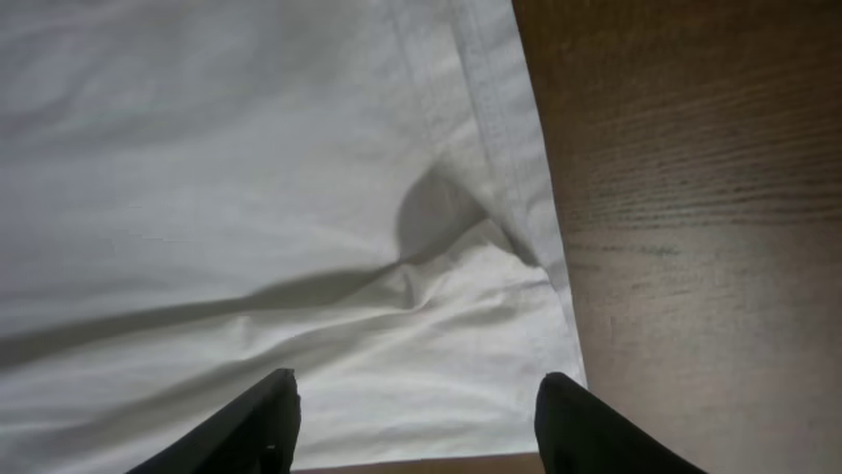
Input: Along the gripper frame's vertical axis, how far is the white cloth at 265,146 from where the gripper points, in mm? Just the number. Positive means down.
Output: -29
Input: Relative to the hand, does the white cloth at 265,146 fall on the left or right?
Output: left
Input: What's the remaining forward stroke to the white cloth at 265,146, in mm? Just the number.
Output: 113
